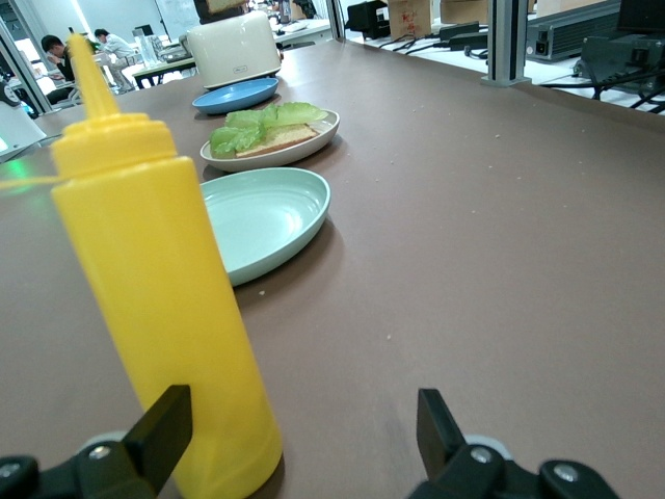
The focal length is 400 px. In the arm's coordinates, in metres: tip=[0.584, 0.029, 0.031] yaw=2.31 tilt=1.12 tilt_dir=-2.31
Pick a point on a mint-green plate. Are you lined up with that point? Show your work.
Mint-green plate: pixel (266, 212)
Where the gripper would land, going straight down: (329, 450)
Offset right in the image: about -0.060 m
Offset up in the image: about 0.251 m
Image right, in the arm's axes = (cos(yaw), sin(yaw)) = (cos(2.31), sin(2.31)) = (-0.674, 0.739)
Image up, in the arm's axes = (-sin(yaw), cos(yaw)) = (-0.739, -0.674)
Move = offset right * image right + offset up * image up = -0.060 * (-0.674, 0.739) + 0.251 * (-0.739, -0.674) = (-0.145, -0.214) m
Target = tip + move = (0.584, 0.029) + (-0.145, -0.214) = (0.439, -0.185) m
Length of the move = sqrt((-0.145)^2 + (-0.214)^2) = 0.258 m
Lined up (within 0.02 m)? 0.258 >= 0.02, so no
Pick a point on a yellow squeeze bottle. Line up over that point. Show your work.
Yellow squeeze bottle: pixel (130, 205)
Where the gripper would land, going straight down: (329, 450)
Offset right in the image: about -0.034 m
Offset up in the image: about 0.008 m
Image right, in the arm's axes = (cos(yaw), sin(yaw)) = (cos(2.31), sin(2.31)) = (-0.674, 0.739)
Image up, in the arm's axes = (-sin(yaw), cos(yaw)) = (-0.739, -0.674)
Move = offset right * image right + offset up * image up = -0.034 * (-0.674, 0.739) + 0.008 * (-0.739, -0.674) = (0.017, -0.031) m
Target = tip + move = (0.584, 0.029) + (0.017, -0.031) = (0.601, -0.002) m
Length of the move = sqrt(0.017^2 + (-0.031)^2) = 0.035 m
Lined up already (within 0.02 m)? 0.035 >= 0.02, so no
